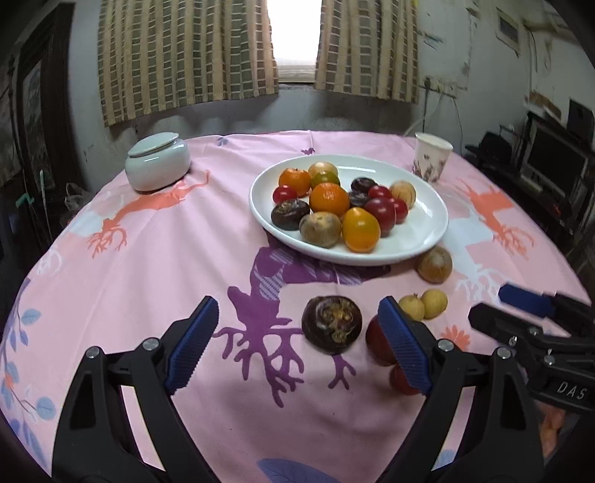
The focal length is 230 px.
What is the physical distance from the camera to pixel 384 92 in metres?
0.715

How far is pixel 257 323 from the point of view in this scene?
0.173 m

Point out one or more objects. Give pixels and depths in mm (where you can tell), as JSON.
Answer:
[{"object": "pink-clothed tabletop", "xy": [148, 282], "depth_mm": 197}, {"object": "lidded pale ceramic jar", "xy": [158, 161], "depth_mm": 329}, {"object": "white plate", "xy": [427, 237]}]

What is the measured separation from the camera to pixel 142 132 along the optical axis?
0.895 m

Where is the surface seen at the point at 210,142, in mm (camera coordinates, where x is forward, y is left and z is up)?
(519, 222, 239)

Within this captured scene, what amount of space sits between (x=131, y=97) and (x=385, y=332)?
3.973ft

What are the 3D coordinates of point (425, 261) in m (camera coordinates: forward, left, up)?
(0.200, -0.127, -0.025)

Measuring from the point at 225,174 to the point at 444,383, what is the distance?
39.6 centimetres

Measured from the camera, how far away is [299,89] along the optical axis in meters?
0.864

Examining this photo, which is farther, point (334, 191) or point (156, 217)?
point (156, 217)

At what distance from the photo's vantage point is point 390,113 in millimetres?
927

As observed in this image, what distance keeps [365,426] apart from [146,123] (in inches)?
51.81

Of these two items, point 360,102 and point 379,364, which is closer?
point 379,364

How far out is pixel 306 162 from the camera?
0.360 meters

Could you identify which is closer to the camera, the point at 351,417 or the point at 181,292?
the point at 351,417

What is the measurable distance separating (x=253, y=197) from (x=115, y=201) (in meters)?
0.299

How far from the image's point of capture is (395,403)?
117 millimetres

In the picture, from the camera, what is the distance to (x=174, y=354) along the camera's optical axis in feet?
0.220
